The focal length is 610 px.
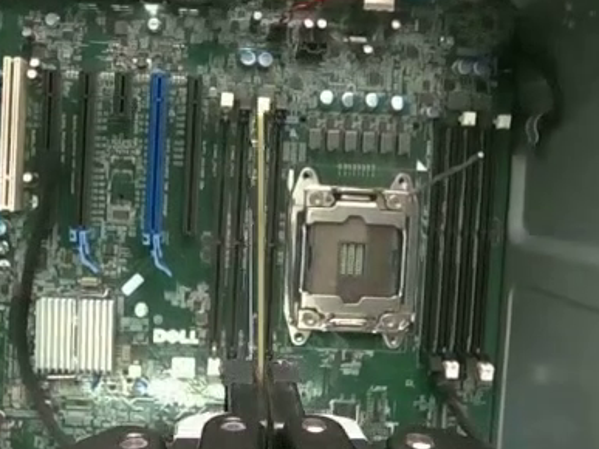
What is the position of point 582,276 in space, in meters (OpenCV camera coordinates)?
(0.134, 0.024, 0.309)

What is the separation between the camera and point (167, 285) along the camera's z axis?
352mm

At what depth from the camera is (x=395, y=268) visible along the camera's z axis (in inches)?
14.50

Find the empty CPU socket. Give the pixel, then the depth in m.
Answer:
(356, 259), 0.364 m

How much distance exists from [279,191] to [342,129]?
0.052m

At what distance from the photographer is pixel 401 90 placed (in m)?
0.363

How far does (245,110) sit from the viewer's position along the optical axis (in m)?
0.336

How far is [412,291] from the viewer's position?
37.2 cm

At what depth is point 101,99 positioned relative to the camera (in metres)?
0.338

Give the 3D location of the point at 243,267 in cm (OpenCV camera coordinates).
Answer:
(-3.3, 2.5, 35.5)

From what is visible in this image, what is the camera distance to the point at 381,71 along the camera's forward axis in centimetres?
36.1

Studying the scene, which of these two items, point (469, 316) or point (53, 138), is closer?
point (53, 138)

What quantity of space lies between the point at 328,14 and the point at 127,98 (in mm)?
126

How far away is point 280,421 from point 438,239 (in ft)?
0.866

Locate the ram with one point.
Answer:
(263, 233)

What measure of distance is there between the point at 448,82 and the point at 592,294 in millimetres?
142

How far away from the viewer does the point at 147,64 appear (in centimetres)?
34.1

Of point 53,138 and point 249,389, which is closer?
point 249,389

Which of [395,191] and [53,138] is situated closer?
[53,138]
